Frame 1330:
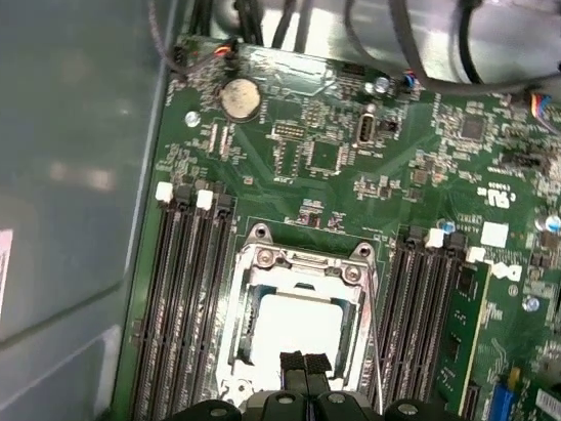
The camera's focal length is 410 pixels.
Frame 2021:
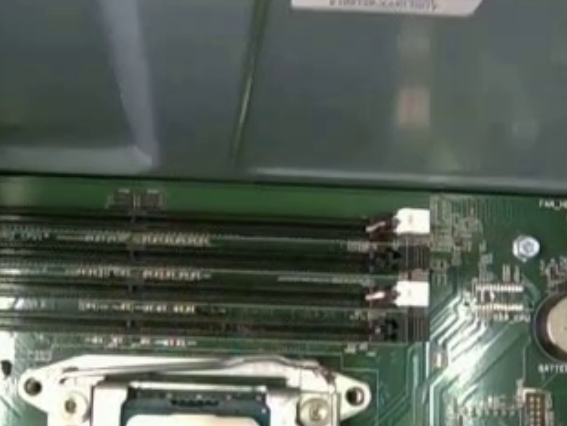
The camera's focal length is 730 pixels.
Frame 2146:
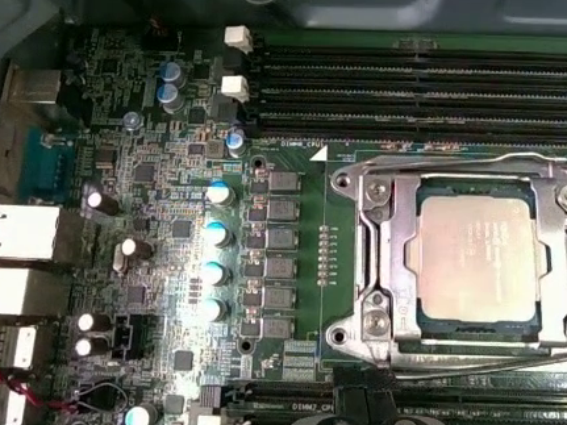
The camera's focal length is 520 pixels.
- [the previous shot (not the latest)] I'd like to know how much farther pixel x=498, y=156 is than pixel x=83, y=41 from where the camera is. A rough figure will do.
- 6 centimeters.
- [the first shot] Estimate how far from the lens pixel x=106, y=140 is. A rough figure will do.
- 16 centimeters.
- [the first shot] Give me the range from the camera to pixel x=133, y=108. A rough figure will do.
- 18 centimeters.
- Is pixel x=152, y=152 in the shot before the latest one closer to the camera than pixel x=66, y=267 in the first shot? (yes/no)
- No.
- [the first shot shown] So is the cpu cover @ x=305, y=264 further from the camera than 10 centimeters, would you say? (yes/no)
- Yes.
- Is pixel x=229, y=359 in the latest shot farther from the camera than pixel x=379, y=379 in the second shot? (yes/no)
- No.
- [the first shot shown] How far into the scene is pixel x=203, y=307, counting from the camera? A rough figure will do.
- 21 centimeters.
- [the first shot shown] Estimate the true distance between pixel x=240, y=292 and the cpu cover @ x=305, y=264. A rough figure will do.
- 4 centimeters.
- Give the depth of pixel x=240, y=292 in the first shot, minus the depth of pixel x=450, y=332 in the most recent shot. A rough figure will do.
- 4 centimeters.
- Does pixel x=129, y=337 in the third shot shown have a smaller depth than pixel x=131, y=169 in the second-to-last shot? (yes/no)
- Yes.
